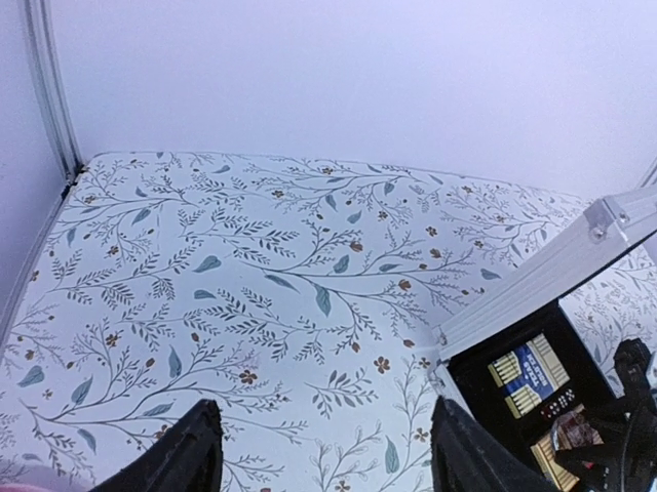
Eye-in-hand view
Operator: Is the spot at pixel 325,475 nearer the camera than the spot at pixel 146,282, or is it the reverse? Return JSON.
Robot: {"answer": "spot at pixel 325,475"}
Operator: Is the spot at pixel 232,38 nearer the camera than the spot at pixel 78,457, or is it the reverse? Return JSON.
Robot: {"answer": "spot at pixel 78,457"}
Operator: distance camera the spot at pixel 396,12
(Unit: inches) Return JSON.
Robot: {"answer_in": 14.4}
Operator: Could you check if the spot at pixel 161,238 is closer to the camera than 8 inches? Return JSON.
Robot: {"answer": false}
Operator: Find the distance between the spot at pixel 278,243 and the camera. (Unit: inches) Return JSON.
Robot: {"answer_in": 15.9}
